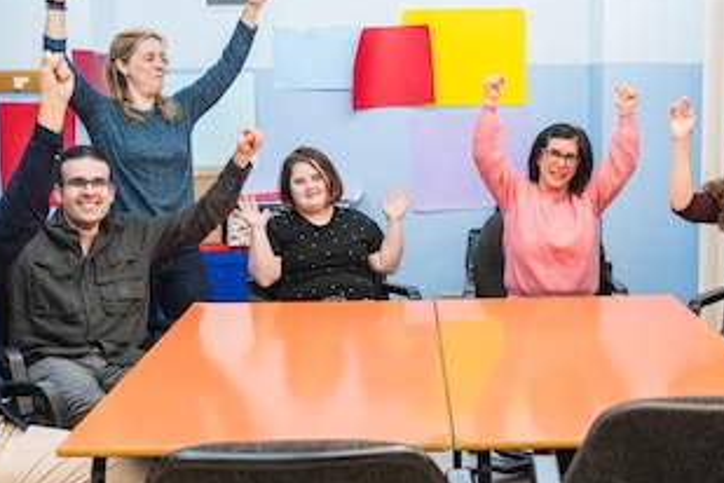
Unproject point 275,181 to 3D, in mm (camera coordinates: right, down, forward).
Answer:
(-443, -304, 6089)

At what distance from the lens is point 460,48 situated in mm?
6001

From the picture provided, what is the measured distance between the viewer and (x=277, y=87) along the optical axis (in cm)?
603

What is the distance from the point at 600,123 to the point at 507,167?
2014 millimetres

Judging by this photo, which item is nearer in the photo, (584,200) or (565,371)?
(565,371)

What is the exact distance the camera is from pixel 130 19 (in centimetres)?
604

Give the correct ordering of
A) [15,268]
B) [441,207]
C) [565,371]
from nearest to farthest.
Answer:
1. [565,371]
2. [15,268]
3. [441,207]

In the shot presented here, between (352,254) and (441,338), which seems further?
(352,254)

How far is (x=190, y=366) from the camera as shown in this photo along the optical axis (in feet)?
9.44

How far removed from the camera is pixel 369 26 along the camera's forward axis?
599cm

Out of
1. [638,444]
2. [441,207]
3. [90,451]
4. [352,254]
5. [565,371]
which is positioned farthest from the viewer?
[441,207]

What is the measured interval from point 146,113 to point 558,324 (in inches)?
67.0

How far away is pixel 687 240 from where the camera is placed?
6028 millimetres

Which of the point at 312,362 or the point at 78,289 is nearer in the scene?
the point at 312,362

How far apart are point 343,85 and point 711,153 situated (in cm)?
184

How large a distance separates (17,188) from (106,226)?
56cm

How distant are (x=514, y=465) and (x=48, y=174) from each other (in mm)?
2037

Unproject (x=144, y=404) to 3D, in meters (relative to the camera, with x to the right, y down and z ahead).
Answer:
(-0.46, 0.35, 2.52)

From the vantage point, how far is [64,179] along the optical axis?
348 centimetres

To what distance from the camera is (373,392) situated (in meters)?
2.60

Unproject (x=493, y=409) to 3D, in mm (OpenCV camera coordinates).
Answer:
(268, 343, 2415)

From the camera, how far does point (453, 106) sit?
6.02 m

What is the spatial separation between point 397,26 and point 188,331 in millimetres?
3037
